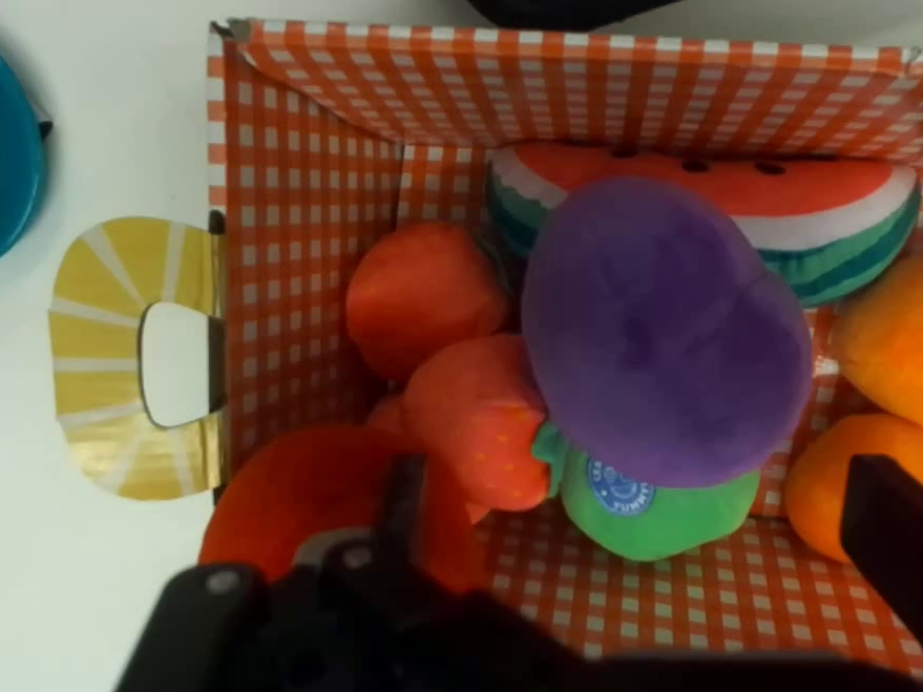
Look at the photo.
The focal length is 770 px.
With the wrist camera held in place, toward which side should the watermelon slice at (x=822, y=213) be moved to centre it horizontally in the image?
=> Left
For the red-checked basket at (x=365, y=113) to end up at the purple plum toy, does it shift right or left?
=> Right
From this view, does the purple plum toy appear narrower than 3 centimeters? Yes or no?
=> No
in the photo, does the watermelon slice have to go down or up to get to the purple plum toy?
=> Down
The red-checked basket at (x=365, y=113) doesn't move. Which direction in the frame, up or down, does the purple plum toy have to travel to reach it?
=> Up
